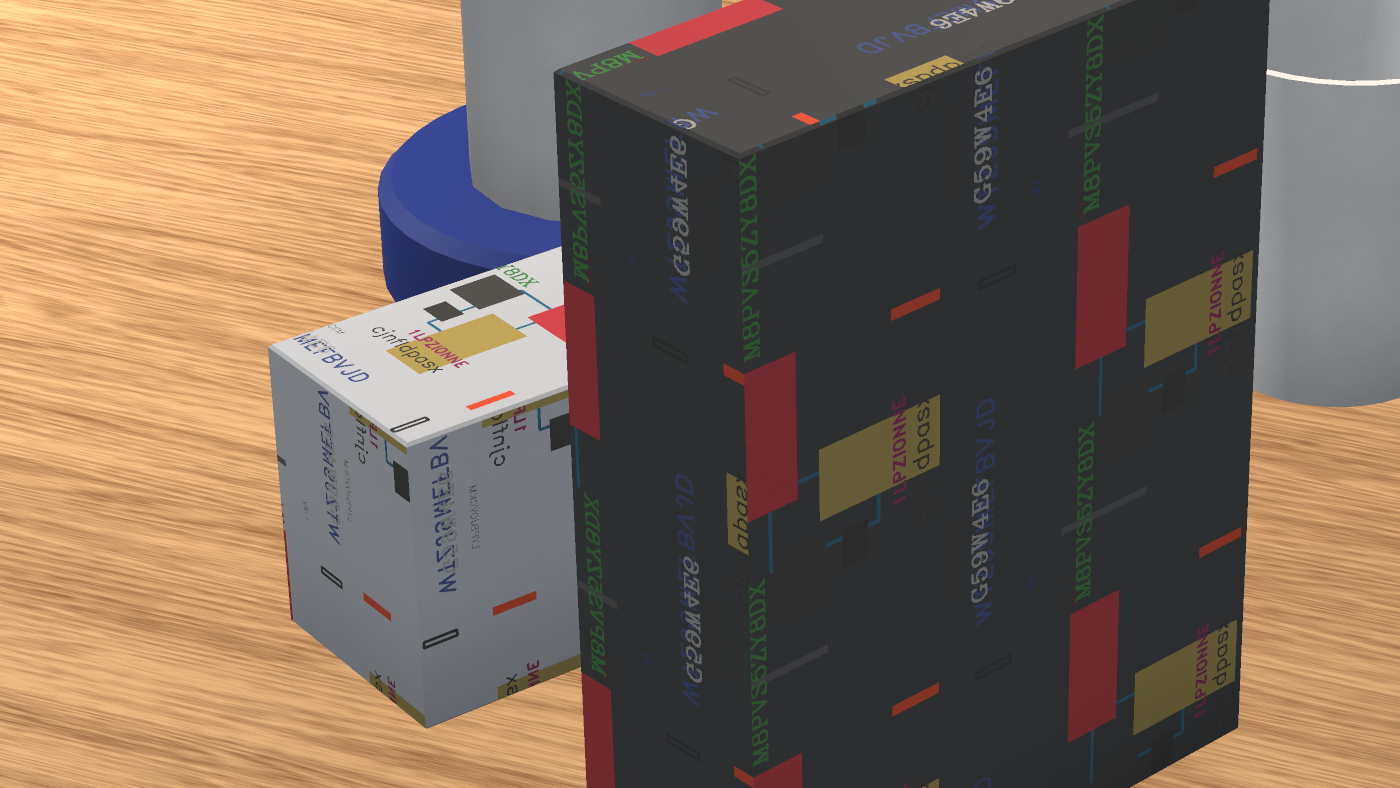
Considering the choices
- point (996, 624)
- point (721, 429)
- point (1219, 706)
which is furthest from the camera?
point (1219, 706)

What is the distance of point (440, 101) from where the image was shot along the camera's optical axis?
1354 millimetres

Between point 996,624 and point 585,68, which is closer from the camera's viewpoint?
point 585,68

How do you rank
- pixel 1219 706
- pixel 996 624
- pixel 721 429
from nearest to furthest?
1. pixel 721 429
2. pixel 996 624
3. pixel 1219 706

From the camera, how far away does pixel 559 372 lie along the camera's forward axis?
1.019m

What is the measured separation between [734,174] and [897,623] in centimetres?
13.0

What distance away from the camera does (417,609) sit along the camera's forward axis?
1.011 meters

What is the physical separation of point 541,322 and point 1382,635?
0.227 metres

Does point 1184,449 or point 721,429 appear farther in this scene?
point 1184,449

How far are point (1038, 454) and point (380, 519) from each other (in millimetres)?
175

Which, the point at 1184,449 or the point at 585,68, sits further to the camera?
the point at 1184,449

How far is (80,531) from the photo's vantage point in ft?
3.667

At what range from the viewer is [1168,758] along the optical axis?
3.292 feet

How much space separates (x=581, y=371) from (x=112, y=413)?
309 millimetres

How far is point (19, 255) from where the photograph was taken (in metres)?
1.263

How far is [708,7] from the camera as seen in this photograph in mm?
1187

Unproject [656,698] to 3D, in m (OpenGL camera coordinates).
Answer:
(-0.010, -0.067, -0.921)

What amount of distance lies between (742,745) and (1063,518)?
0.097 metres

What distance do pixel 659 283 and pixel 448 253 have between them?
1.073ft

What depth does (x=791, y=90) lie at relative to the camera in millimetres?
857

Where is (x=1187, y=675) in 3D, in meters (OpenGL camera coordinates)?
(0.116, -0.067, -0.997)

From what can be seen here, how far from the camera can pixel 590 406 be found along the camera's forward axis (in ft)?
2.959

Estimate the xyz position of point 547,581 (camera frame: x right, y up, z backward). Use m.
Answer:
(-0.038, -0.046, -1.033)
